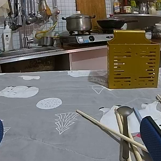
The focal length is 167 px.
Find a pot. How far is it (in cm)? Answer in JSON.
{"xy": [79, 23], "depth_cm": 146.7}
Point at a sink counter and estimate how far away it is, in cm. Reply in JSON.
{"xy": [27, 54], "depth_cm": 115.4}
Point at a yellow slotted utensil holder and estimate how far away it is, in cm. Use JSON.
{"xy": [133, 59], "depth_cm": 43.9}
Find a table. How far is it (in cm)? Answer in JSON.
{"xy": [43, 143], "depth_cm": 25.1}
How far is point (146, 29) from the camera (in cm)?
209.6
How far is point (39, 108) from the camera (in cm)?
37.0
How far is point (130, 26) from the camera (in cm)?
216.8
